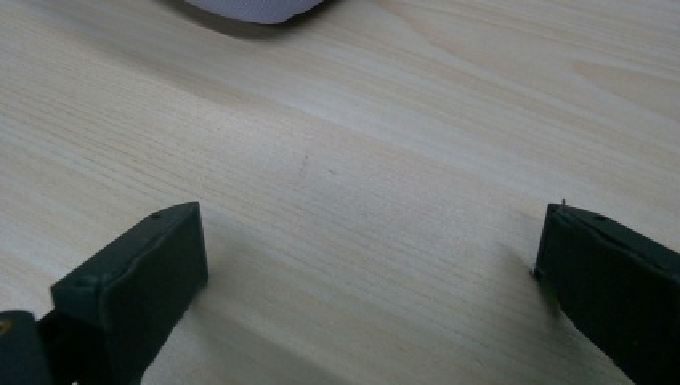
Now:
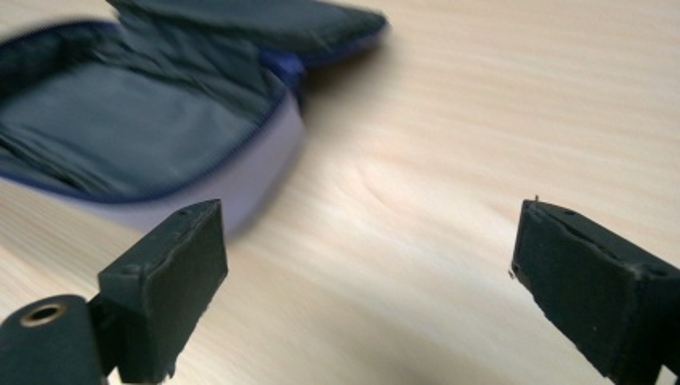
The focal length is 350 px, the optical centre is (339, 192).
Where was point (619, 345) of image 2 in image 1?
on the gripper
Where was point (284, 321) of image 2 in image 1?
[122, 98]
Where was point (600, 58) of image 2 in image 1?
out of view
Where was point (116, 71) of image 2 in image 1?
out of view
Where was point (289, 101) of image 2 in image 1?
out of view
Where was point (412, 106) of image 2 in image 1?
out of view
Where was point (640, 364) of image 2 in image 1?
on the gripper
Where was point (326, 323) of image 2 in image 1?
[171, 99]
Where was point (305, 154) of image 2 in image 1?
out of view
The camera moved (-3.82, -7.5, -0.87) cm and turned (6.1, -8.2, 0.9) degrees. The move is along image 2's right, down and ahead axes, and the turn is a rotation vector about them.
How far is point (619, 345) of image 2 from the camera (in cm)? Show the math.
Match in image 1: it moves with the camera, so can't triangulate
Depth ≈ 6.3 cm
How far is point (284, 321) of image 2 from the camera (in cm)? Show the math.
Match in image 1: (122, 98)
Lens distortion: small
Corrected for the turn = (122, 98) rotated by (-6.1, 8.2, -0.9) degrees = (189, 145)
Shift in y = 145 - 321 = -176 px
Pixels from centre = 145 - 192 = -47 px
Depth = (focal length × move down - pixels from centre × move ahead) / shift = (350 × (-7.5) - (-47) × (-0.87)) / (-176) = (-2625 - 40.89) / (-176) = -2665.89 / (-176) = 15.1 cm
